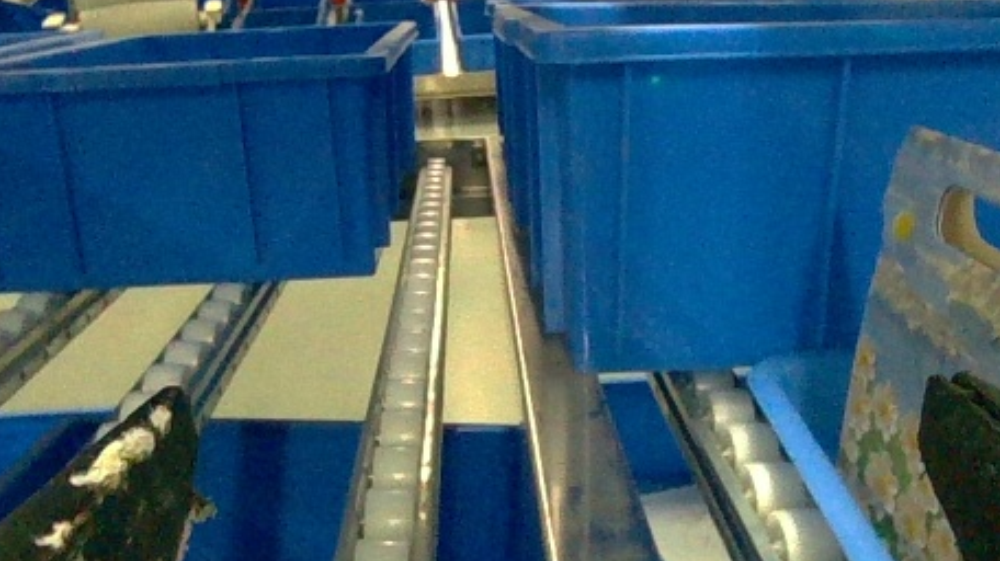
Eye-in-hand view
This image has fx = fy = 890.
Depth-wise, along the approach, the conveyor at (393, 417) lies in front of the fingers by 270 mm.
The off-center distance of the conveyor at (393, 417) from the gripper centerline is 58 mm to the left.
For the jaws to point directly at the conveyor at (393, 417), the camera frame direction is down.
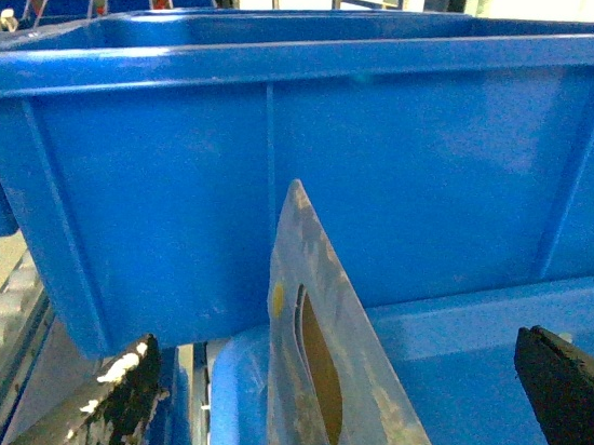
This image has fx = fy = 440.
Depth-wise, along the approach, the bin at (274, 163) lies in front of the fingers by 132 mm.
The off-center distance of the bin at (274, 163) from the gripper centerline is 23 mm to the left.
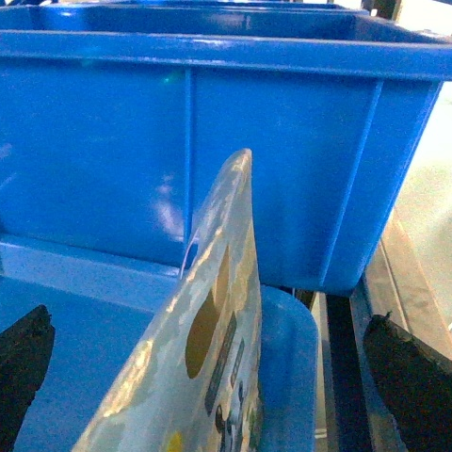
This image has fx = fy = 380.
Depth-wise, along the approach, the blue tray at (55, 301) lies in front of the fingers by 152 mm.
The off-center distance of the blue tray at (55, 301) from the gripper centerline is 106 mm to the left.
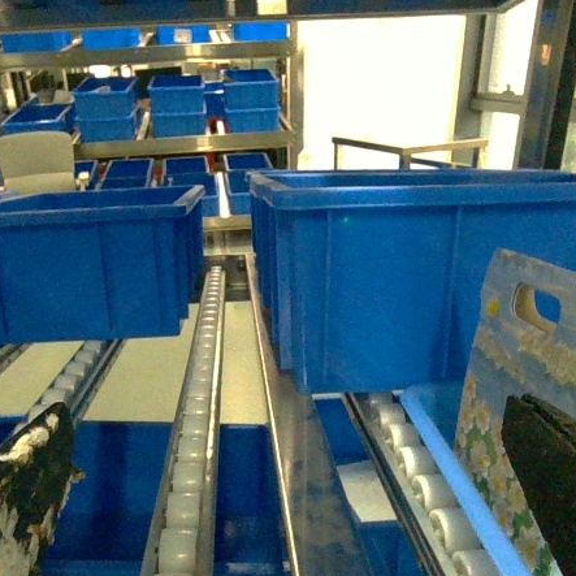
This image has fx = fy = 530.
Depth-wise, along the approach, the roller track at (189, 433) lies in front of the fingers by 254 mm.
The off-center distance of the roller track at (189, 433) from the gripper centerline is 58 mm to the left.
